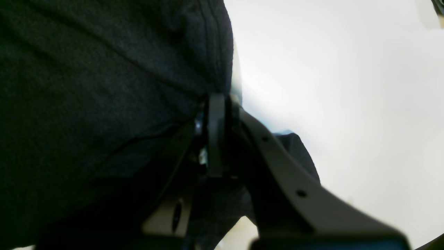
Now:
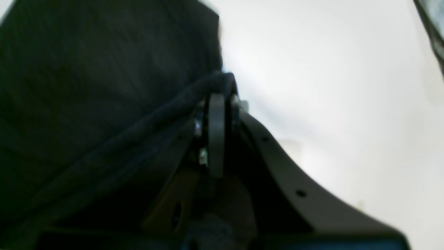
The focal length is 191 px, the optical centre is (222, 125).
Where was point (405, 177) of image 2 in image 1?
[390, 92]
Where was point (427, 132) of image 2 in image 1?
[415, 43]
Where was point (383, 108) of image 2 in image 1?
[372, 16]
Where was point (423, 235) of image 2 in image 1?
[404, 153]
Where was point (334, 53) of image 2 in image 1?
out of view
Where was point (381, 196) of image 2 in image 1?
[365, 113]
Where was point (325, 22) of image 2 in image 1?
out of view
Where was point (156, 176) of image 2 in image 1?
on the gripper
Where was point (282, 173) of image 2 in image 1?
on the gripper
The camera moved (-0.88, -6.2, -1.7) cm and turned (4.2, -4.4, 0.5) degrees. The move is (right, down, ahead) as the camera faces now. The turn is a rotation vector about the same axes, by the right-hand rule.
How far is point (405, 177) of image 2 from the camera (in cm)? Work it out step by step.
Same point in image 1: (390, 92)
Lens distortion: small
Corrected for the turn = (390, 92) rotated by (-4.2, 4.4, -0.5) degrees = (416, 103)
Disparity in y = 103 - 177 = -74 px
Pixels from centre = 103 - 125 = -22 px
Depth = (focal length * move down - pixels from centre * move ahead) / disparity = (191 * (-6.2) - (-22) * (-1.7)) / (-74) = (-1184.2 - 37.4) / (-74) = -1221.6 / (-74) = 16.5 cm
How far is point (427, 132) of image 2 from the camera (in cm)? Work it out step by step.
Same point in image 1: (415, 43)
Lens distortion: small
Corrected for the turn = (415, 43) rotated by (-4.2, 4.4, -0.5) degrees = (440, 51)
Disparity in y = 51 - 132 = -81 px
Pixels from centre = 51 - 125 = -74 px
Depth = (focal length * move down - pixels from centre * move ahead) / disparity = (191 * (-6.2) - (-74) * (-1.7)) / (-81) = (-1184.2 - 125.8) / (-81) = -1310 / (-81) = 16.2 cm
